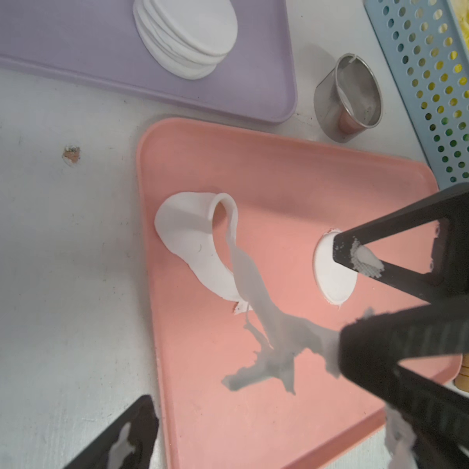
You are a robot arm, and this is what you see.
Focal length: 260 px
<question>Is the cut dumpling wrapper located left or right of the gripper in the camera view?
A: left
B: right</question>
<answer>B</answer>
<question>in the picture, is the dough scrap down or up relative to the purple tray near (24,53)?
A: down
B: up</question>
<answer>A</answer>
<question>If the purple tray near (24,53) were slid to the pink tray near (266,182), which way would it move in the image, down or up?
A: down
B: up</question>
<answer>A</answer>
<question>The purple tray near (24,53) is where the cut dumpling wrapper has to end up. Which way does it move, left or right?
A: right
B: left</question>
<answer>B</answer>
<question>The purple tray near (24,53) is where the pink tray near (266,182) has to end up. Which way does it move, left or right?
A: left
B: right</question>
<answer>A</answer>
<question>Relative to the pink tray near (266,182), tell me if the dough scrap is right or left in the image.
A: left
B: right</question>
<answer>A</answer>
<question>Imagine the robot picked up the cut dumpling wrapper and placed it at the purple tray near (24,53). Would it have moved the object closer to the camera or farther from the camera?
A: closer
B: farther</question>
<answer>A</answer>
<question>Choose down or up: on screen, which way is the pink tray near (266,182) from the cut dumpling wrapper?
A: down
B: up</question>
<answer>B</answer>
